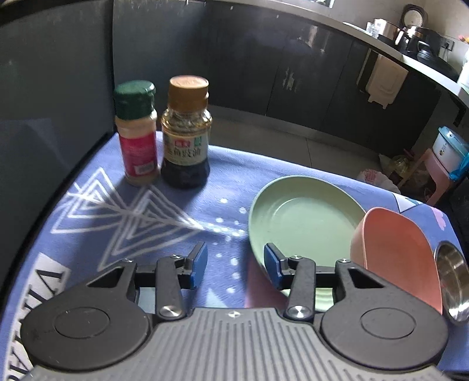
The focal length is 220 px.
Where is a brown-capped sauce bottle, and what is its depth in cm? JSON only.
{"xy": [186, 135], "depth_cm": 17.7}
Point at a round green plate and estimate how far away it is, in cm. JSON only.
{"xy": [305, 220], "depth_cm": 21.2}
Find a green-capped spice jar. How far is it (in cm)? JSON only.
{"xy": [136, 135], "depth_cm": 17.0}
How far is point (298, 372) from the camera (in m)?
0.038
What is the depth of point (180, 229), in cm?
18.3
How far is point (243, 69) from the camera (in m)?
1.053
